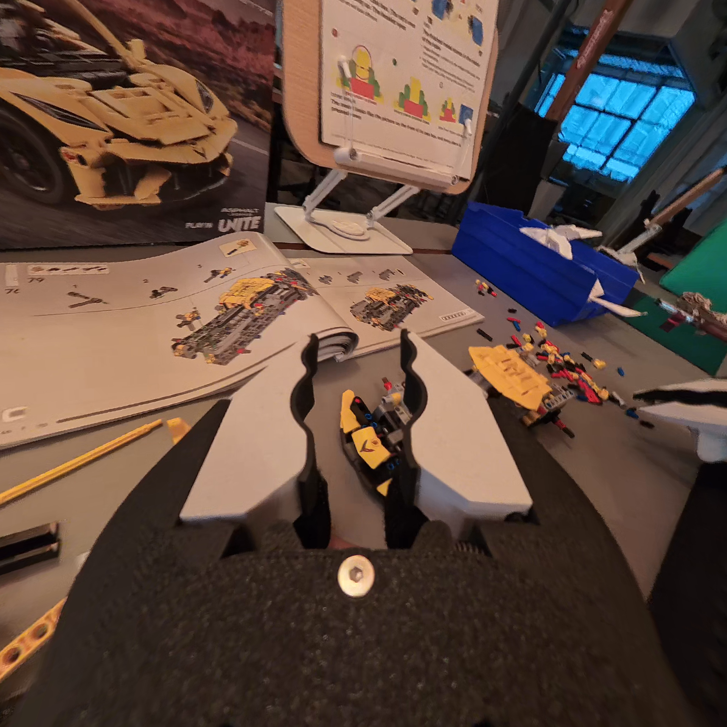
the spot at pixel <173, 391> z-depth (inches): 9
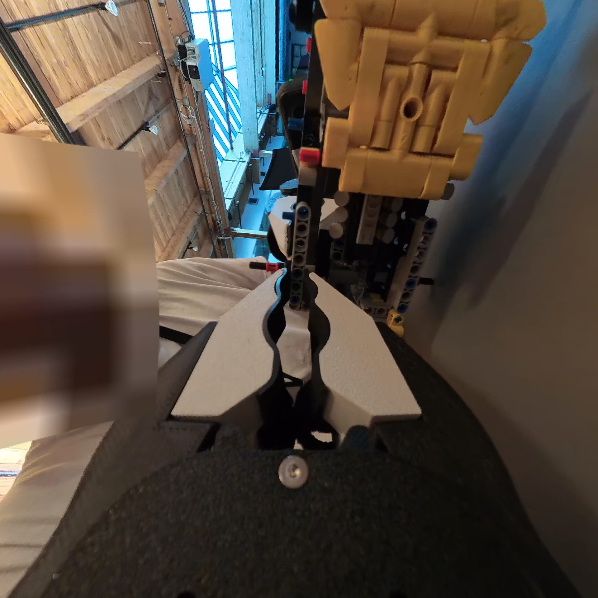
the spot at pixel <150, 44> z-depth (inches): 150
